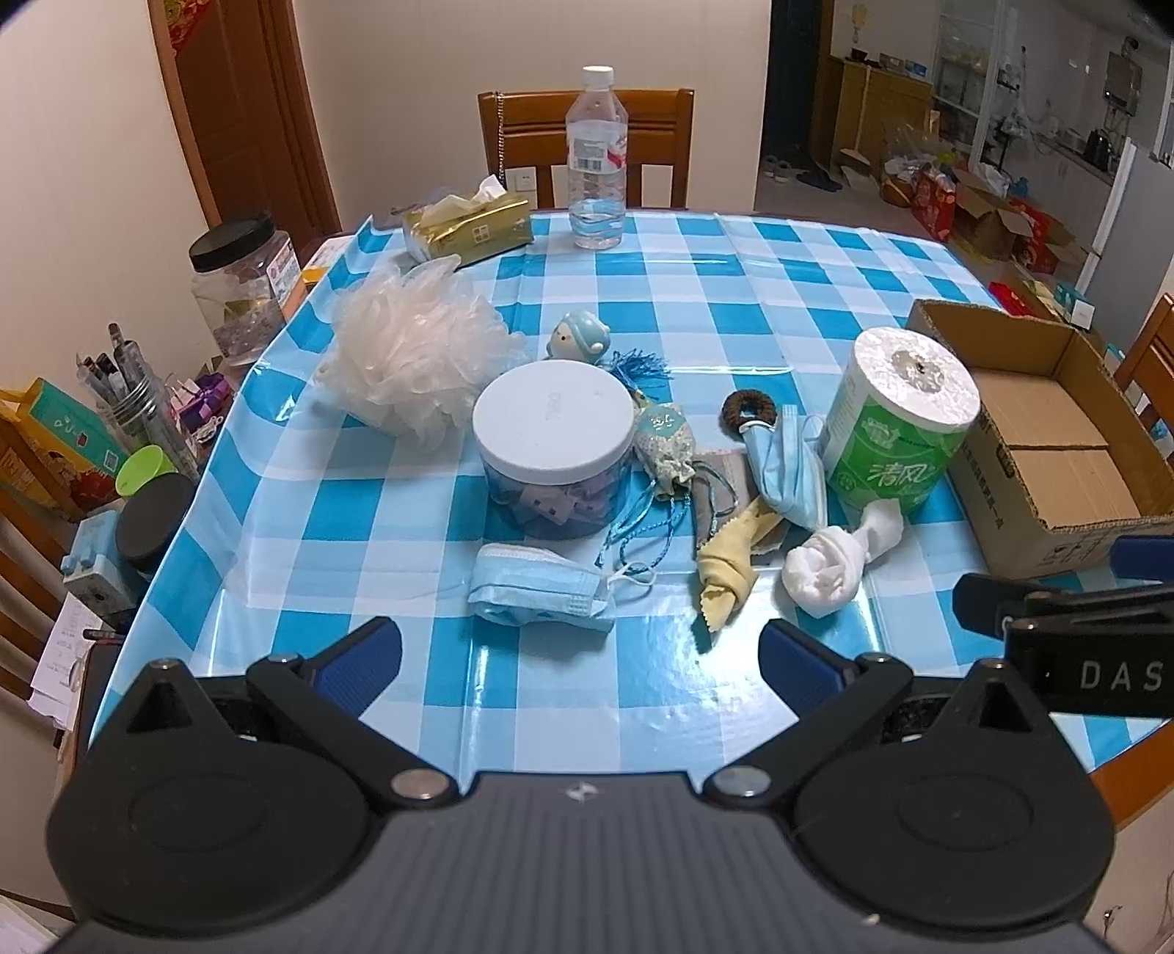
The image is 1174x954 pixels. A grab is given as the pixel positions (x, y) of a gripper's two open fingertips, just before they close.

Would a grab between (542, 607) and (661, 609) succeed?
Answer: No

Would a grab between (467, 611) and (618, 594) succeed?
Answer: Yes

